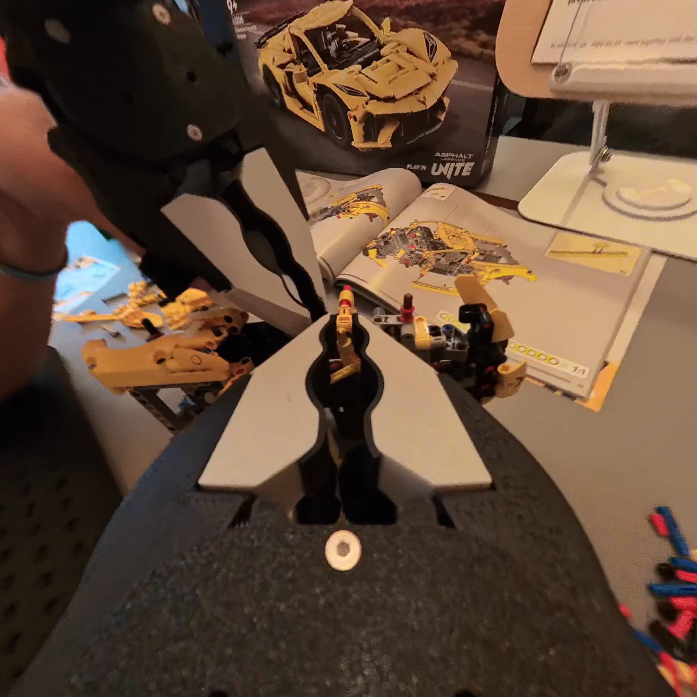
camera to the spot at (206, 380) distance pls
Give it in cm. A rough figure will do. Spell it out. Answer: Seventeen centimetres.
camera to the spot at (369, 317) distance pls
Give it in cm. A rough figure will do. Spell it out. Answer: Thirty-one centimetres.
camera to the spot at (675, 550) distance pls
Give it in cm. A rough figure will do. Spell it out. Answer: Sixteen centimetres.
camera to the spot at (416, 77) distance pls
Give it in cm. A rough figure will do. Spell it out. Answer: Thirty-four centimetres.
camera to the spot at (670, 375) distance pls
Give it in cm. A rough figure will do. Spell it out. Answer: Twenty-two centimetres.
